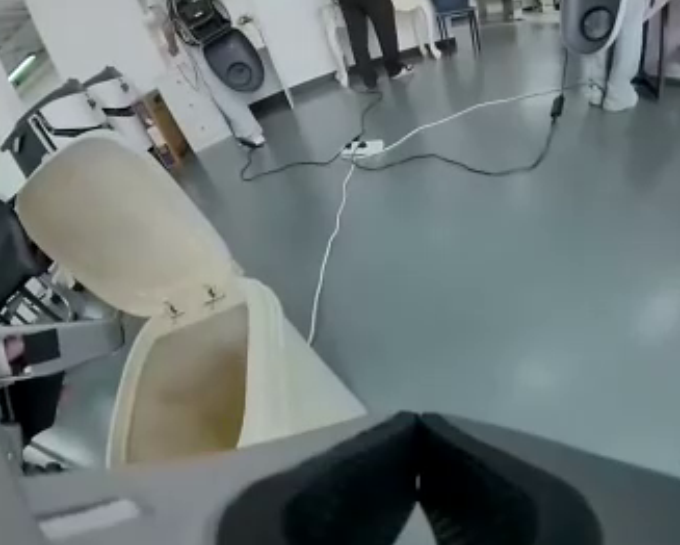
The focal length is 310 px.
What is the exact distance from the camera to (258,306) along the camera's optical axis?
1.203 ft

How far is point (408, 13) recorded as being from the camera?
2669mm

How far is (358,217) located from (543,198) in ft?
2.122

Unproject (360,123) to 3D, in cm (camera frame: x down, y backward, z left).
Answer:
(-91.2, -183.1, -10.0)

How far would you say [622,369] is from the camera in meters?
0.454

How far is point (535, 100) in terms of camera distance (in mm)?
1352

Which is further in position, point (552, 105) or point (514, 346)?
point (552, 105)

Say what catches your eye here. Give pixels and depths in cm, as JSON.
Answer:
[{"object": "bin", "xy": [202, 373], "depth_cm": 45.6}]

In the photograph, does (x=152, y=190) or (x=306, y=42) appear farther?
(x=306, y=42)

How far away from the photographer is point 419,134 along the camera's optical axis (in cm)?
146.6

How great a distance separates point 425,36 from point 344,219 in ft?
9.168

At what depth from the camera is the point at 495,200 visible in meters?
0.927

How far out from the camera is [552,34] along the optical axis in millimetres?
2501

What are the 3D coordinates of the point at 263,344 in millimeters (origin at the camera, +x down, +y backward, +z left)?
(72, -325, 79)

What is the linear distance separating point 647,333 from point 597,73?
1.413 metres

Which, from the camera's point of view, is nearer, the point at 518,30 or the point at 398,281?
the point at 398,281

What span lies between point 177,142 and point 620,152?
3304mm

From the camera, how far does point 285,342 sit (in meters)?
0.360
